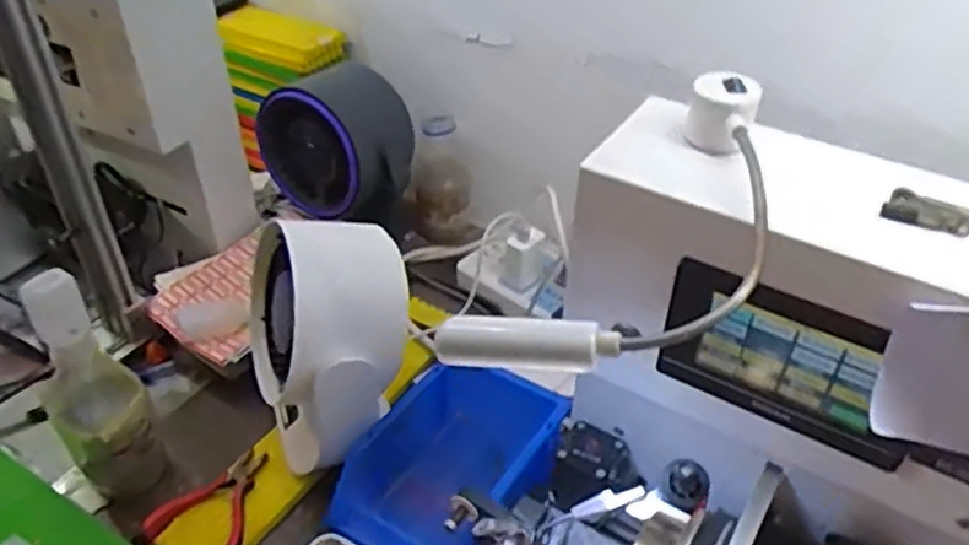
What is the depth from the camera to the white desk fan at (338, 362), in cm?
68.7
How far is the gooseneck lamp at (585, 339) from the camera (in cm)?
38.5
